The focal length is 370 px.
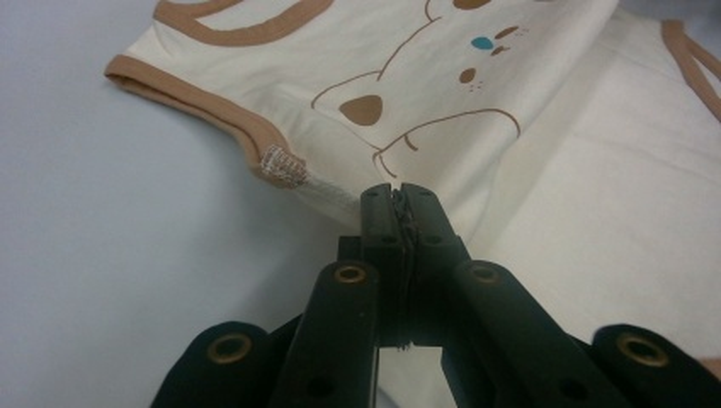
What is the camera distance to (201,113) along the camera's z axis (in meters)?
0.172

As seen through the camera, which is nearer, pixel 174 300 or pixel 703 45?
pixel 174 300

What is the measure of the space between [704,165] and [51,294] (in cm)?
29.5

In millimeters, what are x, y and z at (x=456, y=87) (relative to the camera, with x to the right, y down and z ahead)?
(48, -57, 179)

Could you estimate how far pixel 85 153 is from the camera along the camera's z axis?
0.538 feet

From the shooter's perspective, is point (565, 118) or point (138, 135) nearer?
point (138, 135)

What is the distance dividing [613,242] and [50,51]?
0.290 meters

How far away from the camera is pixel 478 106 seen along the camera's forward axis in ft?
0.536

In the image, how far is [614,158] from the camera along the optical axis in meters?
0.179

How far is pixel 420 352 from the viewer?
0.430ft

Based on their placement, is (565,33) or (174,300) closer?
(174,300)

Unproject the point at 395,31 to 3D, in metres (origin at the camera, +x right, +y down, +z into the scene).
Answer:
(0.021, -0.098, 0.209)

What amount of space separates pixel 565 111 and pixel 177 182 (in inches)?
7.63

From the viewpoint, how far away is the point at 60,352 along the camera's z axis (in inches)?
4.97

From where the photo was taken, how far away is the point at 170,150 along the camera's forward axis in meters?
0.167

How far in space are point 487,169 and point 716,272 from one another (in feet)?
0.364

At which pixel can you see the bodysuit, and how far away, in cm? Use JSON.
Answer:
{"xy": [442, 94], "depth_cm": 18.0}

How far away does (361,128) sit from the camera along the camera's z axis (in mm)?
174
